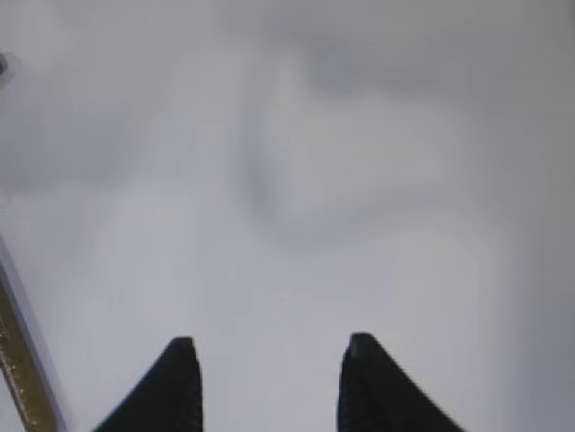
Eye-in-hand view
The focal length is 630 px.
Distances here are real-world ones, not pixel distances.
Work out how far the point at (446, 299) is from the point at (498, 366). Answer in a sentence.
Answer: In the real scene, the point at (446, 299) and the point at (498, 366) are separated by 1.5 inches, point to point.
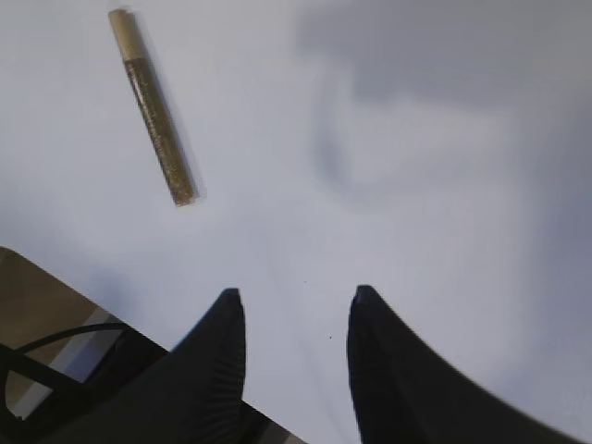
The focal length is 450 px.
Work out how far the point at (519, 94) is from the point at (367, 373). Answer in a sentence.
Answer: In the real scene, the point at (519, 94) and the point at (367, 373) are separated by 8.4 inches, point to point.
